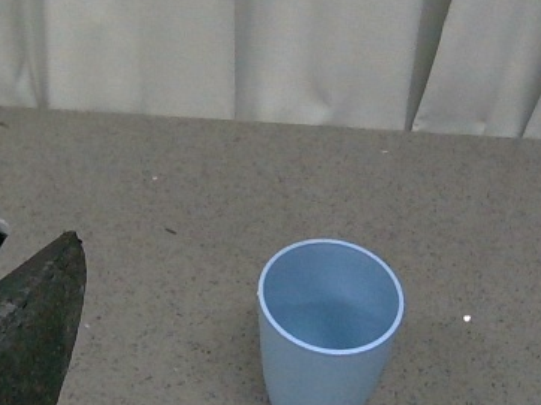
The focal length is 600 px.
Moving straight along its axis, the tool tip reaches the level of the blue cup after 20.0 cm.
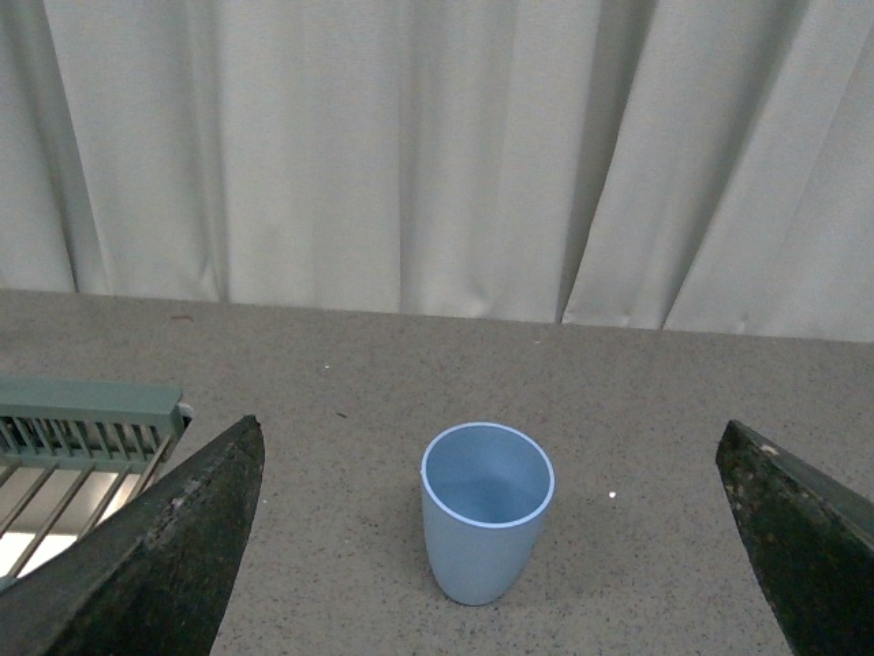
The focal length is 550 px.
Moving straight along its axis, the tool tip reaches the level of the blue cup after 20.0 cm.
